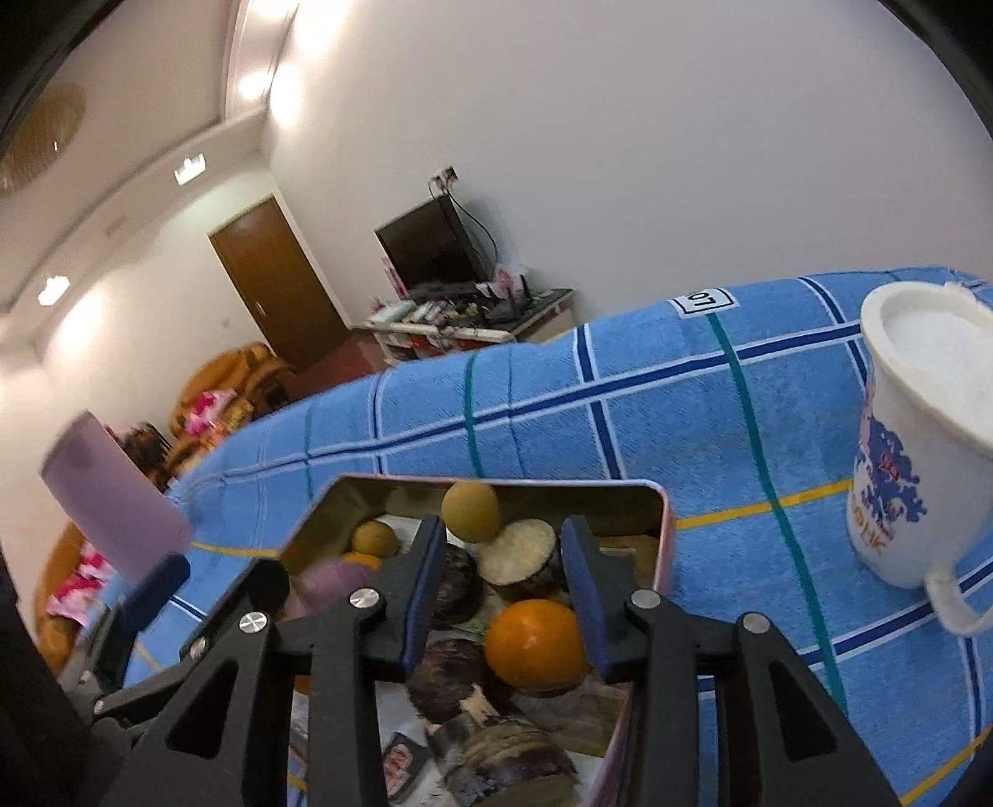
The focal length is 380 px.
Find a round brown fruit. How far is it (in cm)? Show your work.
Pixel: (470, 511)
Opposite edges: (464, 479), (475, 543)
Apparent span = sqrt((475 - 464)^2 + (543 - 479)^2) = 65 px
Physical span ≈ 2.8 cm
Distance = focal length * physical span / apparent span = 380 * 2.8 / 65 = 16.4 cm
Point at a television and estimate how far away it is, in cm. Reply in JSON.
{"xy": [429, 247], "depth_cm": 170.5}
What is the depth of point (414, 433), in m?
0.248
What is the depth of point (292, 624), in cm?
6.9
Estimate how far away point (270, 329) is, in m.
3.704
